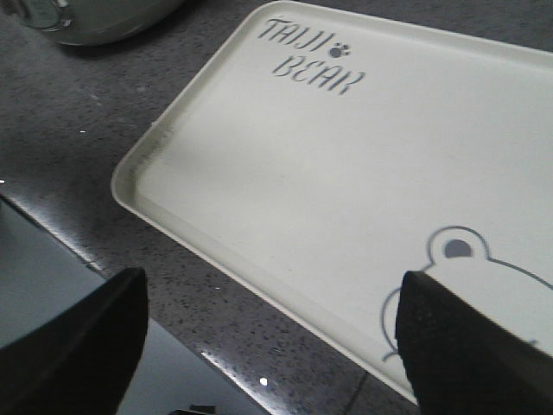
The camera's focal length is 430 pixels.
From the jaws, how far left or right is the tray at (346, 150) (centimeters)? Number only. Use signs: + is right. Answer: 5.9
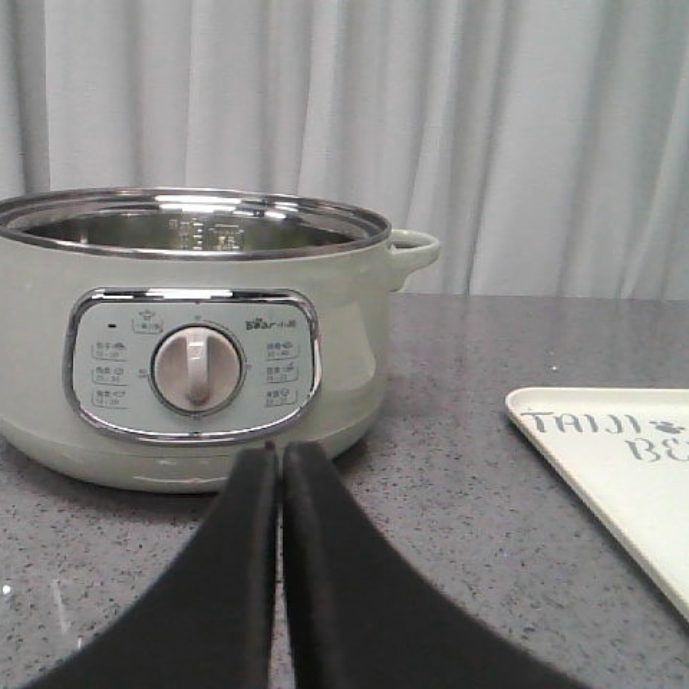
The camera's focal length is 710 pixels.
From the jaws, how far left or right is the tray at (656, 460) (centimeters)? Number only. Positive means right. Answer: 23.4
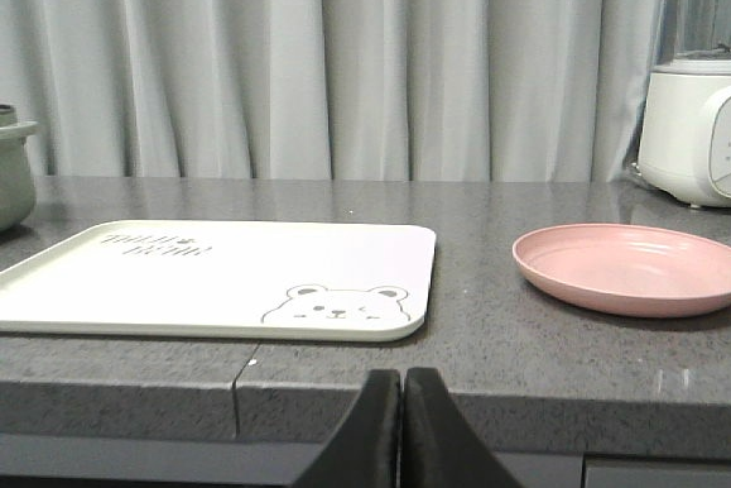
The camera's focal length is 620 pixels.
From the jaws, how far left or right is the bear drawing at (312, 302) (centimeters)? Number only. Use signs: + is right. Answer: -6.8
